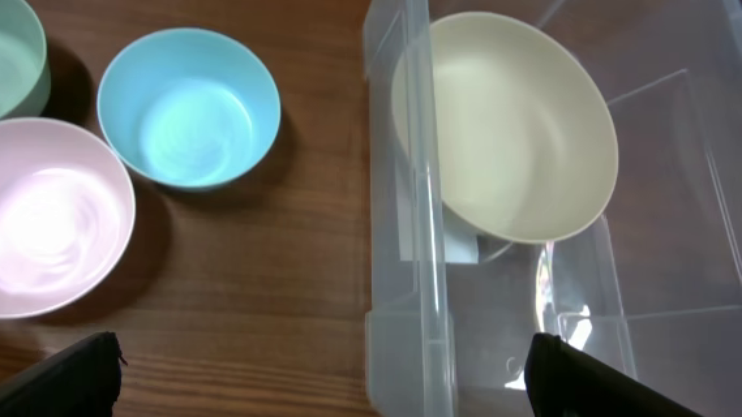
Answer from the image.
To line the gripper up with the pale pink bowl at <21, 205>, it needs to move 20.4 cm left.
